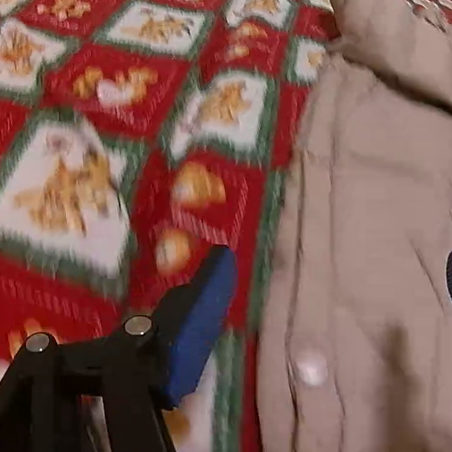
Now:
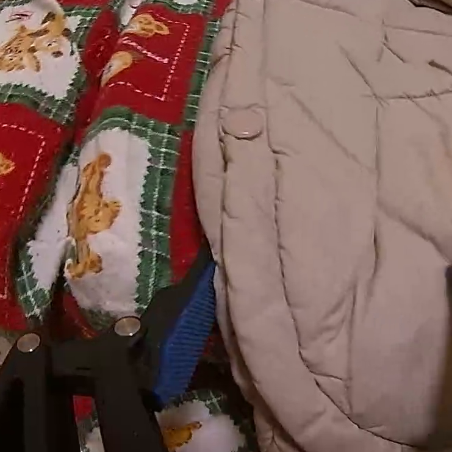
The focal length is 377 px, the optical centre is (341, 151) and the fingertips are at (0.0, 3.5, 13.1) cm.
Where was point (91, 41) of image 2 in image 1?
[139, 201]
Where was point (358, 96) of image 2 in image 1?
[423, 305]
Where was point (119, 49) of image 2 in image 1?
[172, 220]
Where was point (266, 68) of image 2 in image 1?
[334, 287]
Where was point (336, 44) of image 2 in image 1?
[404, 232]
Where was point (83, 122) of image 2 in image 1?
[139, 299]
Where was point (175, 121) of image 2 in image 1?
[239, 323]
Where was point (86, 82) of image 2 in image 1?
[138, 251]
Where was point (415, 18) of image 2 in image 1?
out of view
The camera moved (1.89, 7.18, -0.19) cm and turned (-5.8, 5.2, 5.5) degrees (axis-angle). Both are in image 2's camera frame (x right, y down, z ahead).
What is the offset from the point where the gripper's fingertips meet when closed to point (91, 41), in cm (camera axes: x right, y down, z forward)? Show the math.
Match in image 1: (139, 201)
Lens distortion: too large to triangulate
Estimated depth ≈ 15.6 cm
Right of the camera ≈ -12.9 cm
Down from the camera ≈ -5.7 cm
Offset = (right, down, depth) − fingertips = (-12.9, -5.7, 15.6) − (0.0, 3.5, 13.1) = (-12.9, -9.2, 2.5) cm
Is that point where the fingertips would close? no
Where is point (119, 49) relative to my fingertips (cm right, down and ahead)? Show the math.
Match in image 1: (172, 220)
Lens distortion: too large to triangulate
Estimated depth ≈ 15.2 cm
Right of the camera ≈ -10.6 cm
Down from the camera ≈ -4.9 cm
Offset = (right, down, depth) − fingertips = (-10.6, -4.9, 15.2) − (0.0, 3.5, 13.1) = (-10.6, -8.4, 2.1) cm
Is that point where the fingertips would close? no
